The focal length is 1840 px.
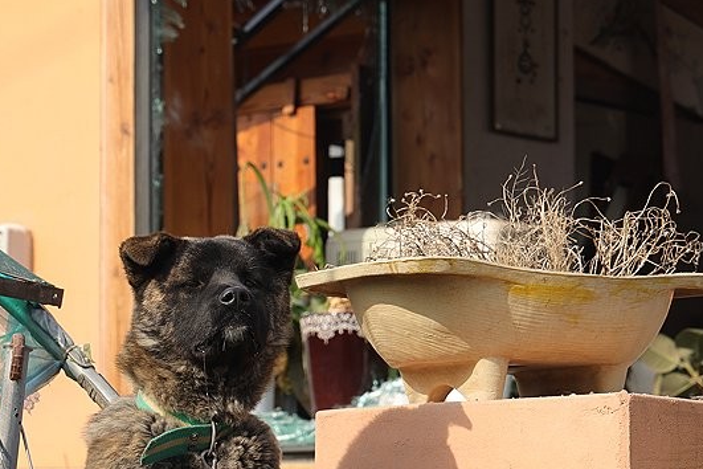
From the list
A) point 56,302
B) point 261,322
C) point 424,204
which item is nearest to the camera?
point 56,302

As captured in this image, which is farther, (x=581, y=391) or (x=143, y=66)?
(x=143, y=66)

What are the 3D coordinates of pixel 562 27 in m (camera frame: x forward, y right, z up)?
(8.33, 0.96, 0.94)

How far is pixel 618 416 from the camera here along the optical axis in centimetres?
287

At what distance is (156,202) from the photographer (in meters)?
6.11

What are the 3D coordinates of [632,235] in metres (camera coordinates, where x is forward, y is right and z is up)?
(3.39, 0.52, 0.00)

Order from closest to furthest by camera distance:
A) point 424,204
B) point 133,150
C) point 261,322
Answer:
point 261,322 < point 133,150 < point 424,204

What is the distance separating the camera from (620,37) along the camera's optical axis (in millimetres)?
8772

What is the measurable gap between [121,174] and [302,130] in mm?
2436

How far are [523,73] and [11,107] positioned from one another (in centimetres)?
258

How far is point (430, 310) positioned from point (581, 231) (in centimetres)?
71

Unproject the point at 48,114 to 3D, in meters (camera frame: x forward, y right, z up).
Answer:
(6.34, -1.04, 0.41)

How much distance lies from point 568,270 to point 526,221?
0.85 ft

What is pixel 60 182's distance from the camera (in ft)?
20.7

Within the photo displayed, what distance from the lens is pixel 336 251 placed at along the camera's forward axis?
6.90m

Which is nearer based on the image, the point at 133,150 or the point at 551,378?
the point at 551,378

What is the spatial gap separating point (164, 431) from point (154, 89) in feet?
10.4

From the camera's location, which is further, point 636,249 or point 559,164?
point 559,164

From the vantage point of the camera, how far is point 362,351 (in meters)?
6.15

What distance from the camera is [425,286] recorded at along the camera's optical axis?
3.16m

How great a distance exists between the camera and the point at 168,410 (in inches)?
124

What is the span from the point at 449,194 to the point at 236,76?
153 cm

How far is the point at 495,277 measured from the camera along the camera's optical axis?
10.2 feet
